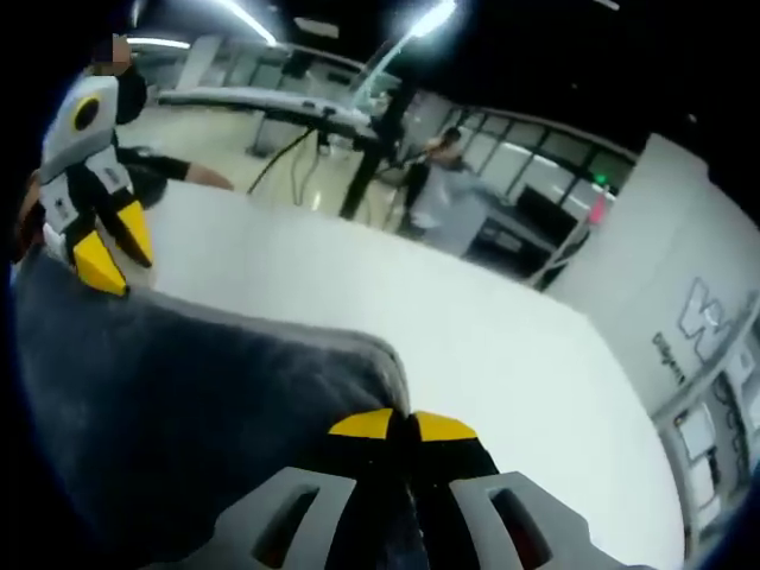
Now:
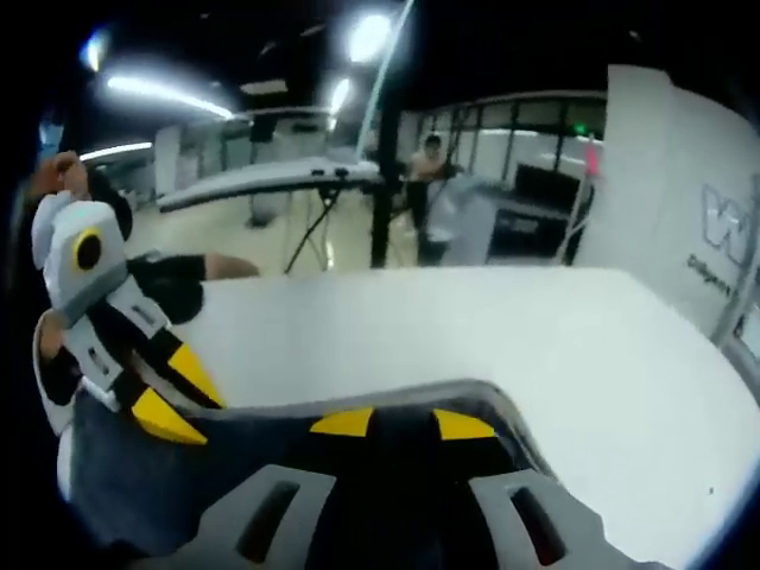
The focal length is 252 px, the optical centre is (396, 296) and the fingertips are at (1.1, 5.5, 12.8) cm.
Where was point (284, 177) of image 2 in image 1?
[279, 102]
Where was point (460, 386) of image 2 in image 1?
[357, 340]
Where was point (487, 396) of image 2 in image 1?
[383, 363]
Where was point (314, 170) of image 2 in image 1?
[306, 102]
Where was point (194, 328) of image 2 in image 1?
[150, 215]
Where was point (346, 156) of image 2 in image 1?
[345, 102]
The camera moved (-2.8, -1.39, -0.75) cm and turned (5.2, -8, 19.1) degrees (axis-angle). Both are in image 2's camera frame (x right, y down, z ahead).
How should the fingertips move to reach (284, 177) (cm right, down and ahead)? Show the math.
Same point in image 1: (279, 102)
Lens distortion: too large to triangulate
Estimated depth ≈ 21.8 cm
Right of the camera ≈ -11.4 cm
Down from the camera ≈ -12.1 cm
Offset = (right, down, depth) - fingertips = (-11.4, -12.1, 21.8) - (1.1, 5.5, 12.8) = (-12.5, -17.6, 9.0) cm
Between the fingers? no
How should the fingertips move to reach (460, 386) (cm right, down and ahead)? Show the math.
Same point in image 1: (357, 340)
Lens distortion: too large to triangulate
Estimated depth ≈ 15.0 cm
Right of the camera ≈ 4.1 cm
Down from the camera ≈ 5.8 cm
Offset = (right, down, depth) - fingertips = (4.1, 5.8, 15.0) - (1.1, 5.5, 12.8) = (3.0, 0.3, 2.2) cm
Between the fingers? no
